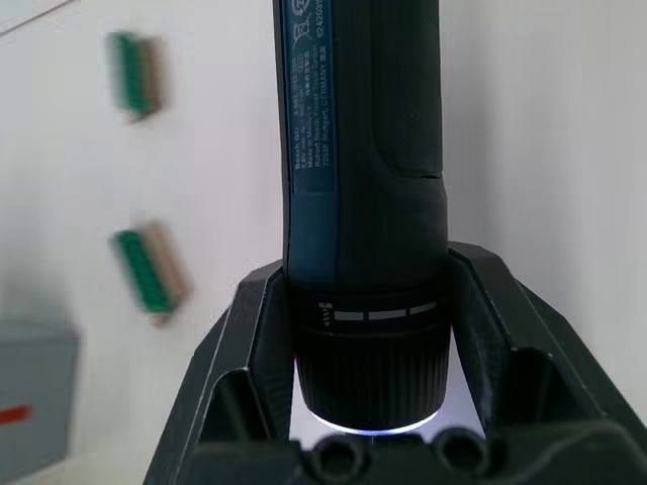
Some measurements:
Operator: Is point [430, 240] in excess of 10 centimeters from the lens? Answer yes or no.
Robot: No.
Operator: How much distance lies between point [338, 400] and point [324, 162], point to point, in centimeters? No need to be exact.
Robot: It comes to 5 centimeters.
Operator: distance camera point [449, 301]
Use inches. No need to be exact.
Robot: It's about 3 inches away.
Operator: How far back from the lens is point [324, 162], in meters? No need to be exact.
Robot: Point [324, 162] sits about 0.08 meters away.
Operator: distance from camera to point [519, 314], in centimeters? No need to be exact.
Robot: 6 centimeters, roughly.
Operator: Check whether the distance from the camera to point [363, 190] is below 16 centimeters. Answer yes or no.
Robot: Yes.
